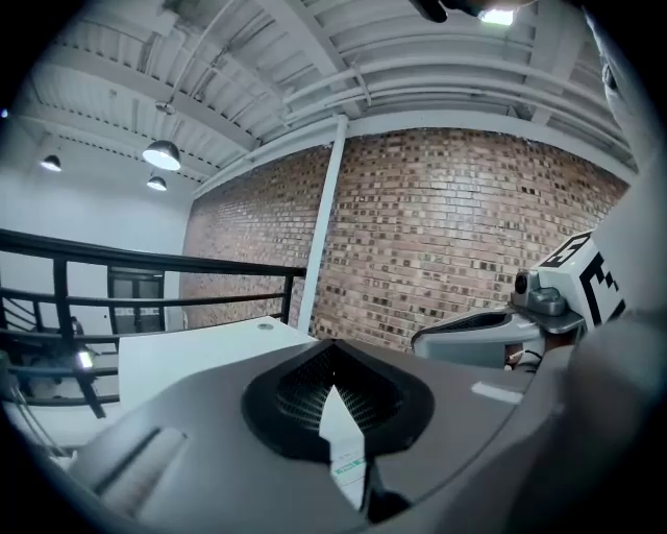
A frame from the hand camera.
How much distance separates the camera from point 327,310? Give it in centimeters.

From the viewpoint of this photo, point 327,310 is 131.9cm away.

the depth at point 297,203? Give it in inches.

The z-distance from the camera to point 297,203 is 63.0in.

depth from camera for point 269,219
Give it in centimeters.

The estimated depth of point 269,219 from the camera is 180.7cm.

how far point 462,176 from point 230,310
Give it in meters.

The direct distance between point 462,176 and point 230,310 works out to 3.119m.

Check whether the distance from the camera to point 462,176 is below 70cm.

No

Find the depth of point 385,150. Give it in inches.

The distance between the lens and point 385,150 is 46.8in.

